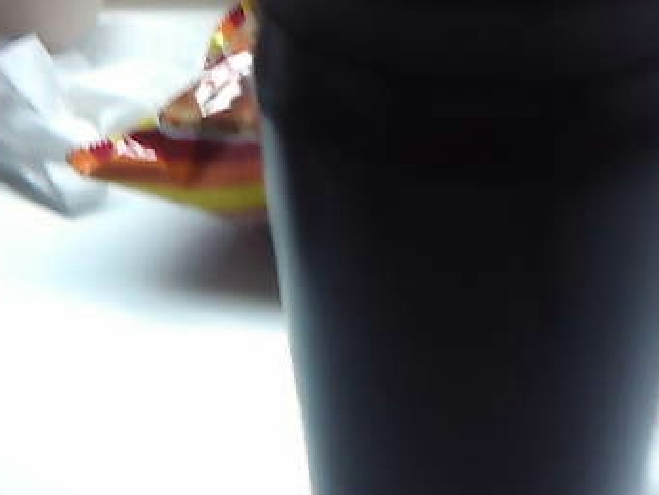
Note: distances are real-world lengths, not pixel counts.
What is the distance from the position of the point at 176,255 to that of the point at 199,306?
0.031m

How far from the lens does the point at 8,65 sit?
1.197 ft

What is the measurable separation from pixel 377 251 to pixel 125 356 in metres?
0.213

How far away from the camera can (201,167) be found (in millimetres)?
302

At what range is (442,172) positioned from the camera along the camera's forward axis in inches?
3.70

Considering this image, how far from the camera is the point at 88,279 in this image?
331 millimetres

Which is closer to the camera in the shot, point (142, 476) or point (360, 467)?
point (360, 467)

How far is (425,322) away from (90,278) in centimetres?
24.6

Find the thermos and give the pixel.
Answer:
[495,249]

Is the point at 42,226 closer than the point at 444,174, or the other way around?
the point at 444,174

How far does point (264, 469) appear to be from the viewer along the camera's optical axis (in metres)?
0.262

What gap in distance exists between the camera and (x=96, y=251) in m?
0.343

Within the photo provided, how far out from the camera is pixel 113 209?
1.186 ft

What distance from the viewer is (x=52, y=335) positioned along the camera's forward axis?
310 millimetres

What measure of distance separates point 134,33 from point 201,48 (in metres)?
0.043

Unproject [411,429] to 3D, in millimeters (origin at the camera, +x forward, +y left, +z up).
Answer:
(120, -11, -25)

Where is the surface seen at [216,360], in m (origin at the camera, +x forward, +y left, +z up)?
(0.296, 0.038, -0.038)
